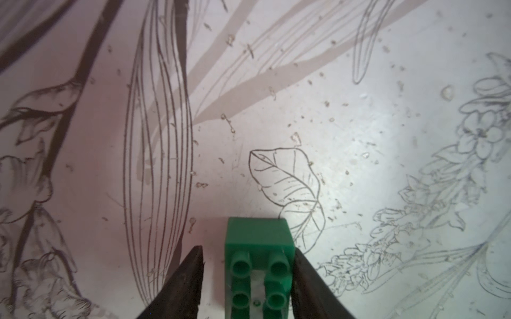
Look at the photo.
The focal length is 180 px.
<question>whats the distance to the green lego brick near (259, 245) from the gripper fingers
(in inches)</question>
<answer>Looks like 0.8 inches.</answer>
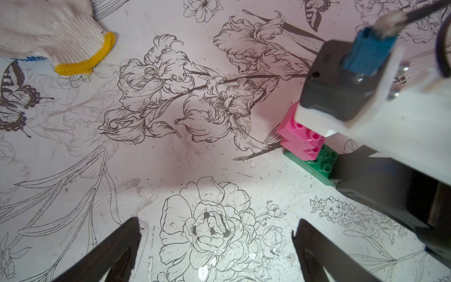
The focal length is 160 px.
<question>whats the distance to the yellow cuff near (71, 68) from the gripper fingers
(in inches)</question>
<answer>Looks like 8.2 inches.</answer>
